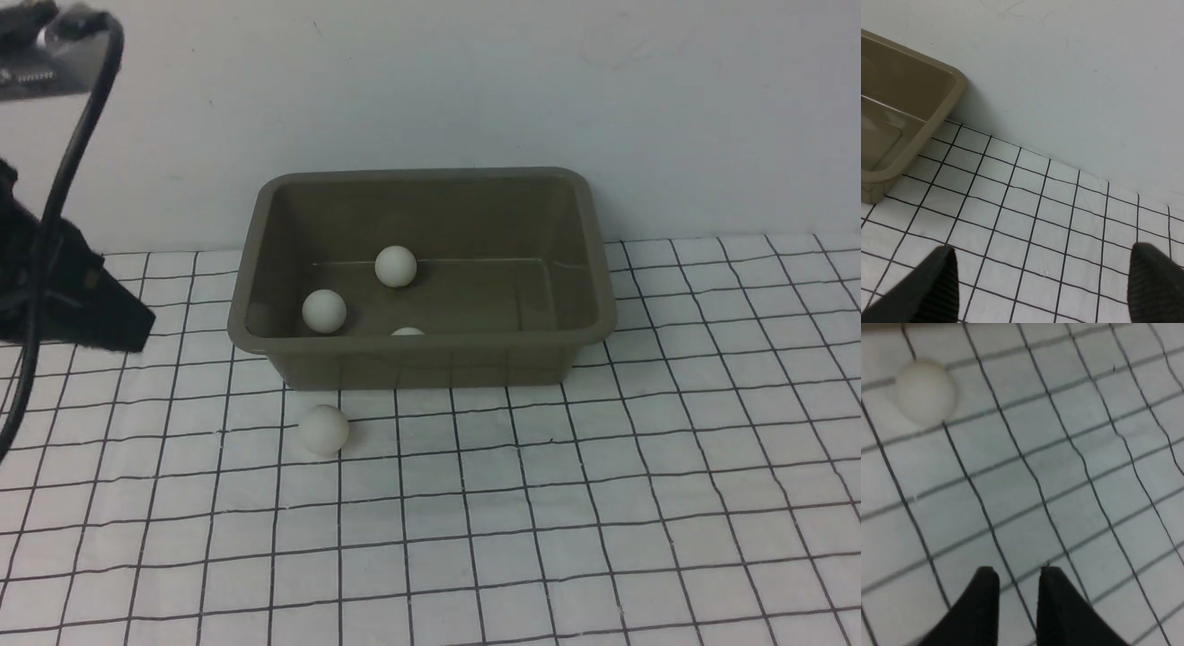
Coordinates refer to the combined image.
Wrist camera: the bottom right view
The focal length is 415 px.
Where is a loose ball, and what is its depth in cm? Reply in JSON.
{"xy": [925, 393], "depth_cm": 27.1}
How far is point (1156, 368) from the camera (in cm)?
40.7
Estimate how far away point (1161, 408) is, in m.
0.40
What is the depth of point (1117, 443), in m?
0.36
